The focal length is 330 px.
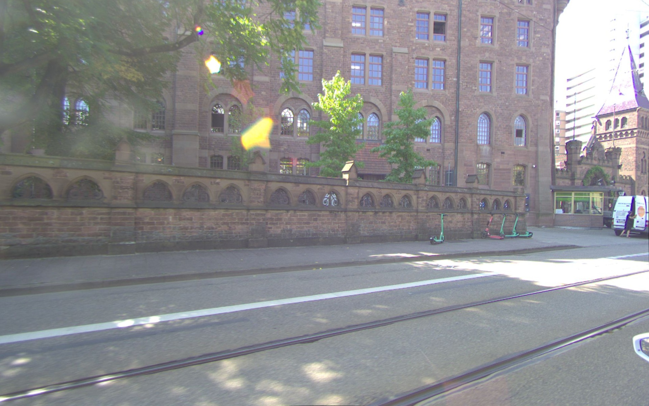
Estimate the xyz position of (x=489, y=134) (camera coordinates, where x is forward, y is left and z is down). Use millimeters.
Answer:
(25846, -12610, -5261)

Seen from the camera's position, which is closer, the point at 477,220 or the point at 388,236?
the point at 388,236

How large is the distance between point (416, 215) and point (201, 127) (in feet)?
55.2

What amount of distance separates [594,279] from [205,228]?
31.4 ft

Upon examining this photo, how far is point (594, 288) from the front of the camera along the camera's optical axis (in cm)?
647

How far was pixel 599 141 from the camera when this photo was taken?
1509 inches

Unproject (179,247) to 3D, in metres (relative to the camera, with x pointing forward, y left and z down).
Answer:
(9.05, 4.00, 1.11)

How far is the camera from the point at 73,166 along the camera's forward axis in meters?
7.86

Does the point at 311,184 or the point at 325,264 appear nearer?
the point at 325,264

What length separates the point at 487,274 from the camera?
749 cm

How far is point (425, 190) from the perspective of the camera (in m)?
14.0

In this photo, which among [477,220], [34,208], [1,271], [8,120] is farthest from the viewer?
[477,220]

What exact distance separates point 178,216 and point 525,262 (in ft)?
31.9

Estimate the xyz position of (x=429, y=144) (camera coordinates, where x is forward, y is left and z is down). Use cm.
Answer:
(2553, -785, -449)

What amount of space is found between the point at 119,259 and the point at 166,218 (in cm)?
165

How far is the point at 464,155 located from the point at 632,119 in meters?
24.7

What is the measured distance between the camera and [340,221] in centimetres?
1178

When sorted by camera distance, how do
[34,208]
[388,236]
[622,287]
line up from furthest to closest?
[388,236] → [34,208] → [622,287]

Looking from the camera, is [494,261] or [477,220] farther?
[477,220]

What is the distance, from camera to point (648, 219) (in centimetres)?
2129

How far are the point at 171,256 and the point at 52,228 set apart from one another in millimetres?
2691

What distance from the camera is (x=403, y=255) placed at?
9906 millimetres

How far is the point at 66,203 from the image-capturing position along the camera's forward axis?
780 cm
